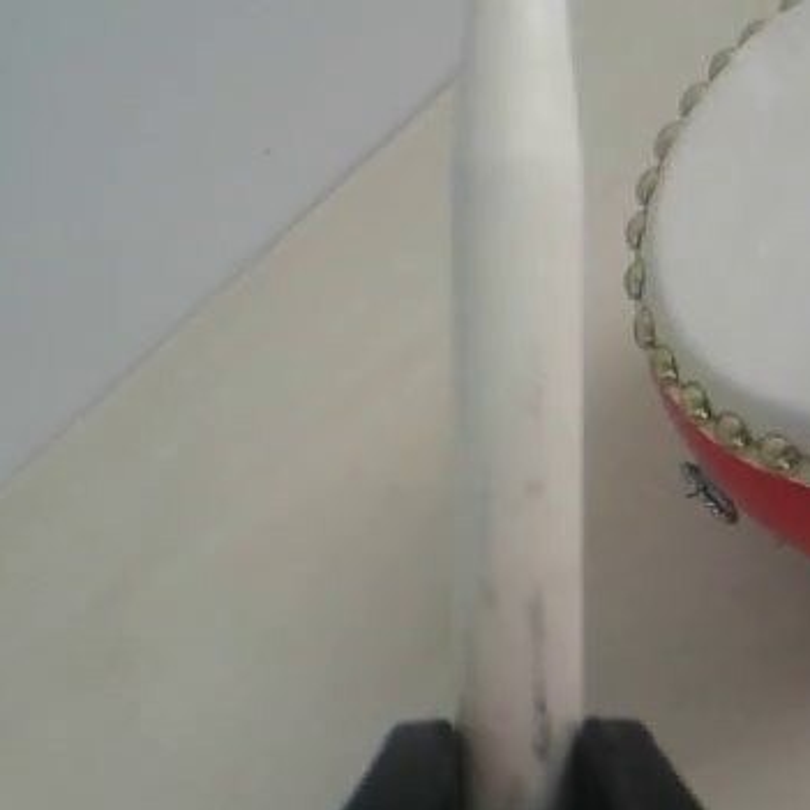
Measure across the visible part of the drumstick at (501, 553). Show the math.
True size ≈ 1.2 cm
Edges: (458, 553), (580, 553)
Size in pixels = 580 - 458 = 122 px
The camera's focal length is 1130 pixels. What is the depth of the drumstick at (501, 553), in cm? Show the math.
Distance = focal length × true size / size in pixels = 1130 × 1.2 / 122 = 11.1 cm
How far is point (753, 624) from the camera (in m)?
0.326
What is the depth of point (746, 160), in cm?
24.6
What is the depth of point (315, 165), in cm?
47.1
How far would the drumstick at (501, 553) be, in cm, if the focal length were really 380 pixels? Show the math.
Distance = focal length × true size / size in pixels = 380 × 1.2 / 122 = 3.7 cm
